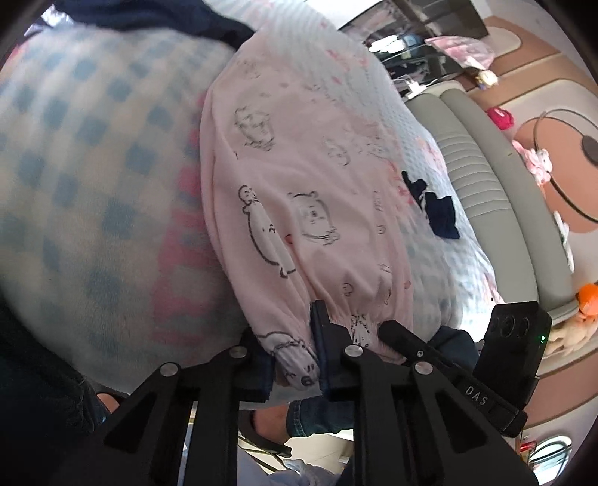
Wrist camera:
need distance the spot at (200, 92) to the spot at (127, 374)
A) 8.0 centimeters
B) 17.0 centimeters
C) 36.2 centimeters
B

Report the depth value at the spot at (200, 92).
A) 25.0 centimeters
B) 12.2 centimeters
B

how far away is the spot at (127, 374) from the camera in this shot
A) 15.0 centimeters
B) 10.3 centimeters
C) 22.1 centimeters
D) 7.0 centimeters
D

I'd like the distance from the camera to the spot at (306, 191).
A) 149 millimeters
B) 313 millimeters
A

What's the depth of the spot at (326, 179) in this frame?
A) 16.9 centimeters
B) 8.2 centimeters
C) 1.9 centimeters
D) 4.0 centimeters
A

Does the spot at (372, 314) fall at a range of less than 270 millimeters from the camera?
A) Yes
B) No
A

